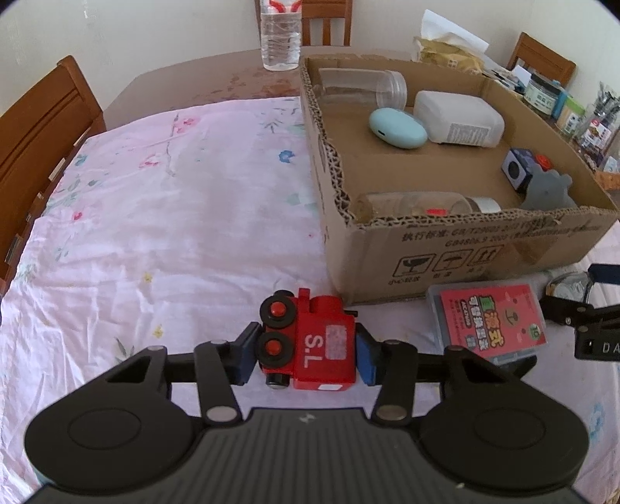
1. Estimate how far from the lens the spot at pixel x=84, y=130 is. Measure in centimeters. Number only.
36.7
2. Measure the spot at pixel x=84, y=130 to the spot at pixel x=391, y=98, straight line. Measure in centimeters. Number only.
50.7
3. The spot at pixel x=224, y=199: more than 30 centimeters from the lens or not? Yes or no?
No
4. What's the camera depth reading for the spot at pixel x=155, y=281 (centimeters)? Number only.
18.2
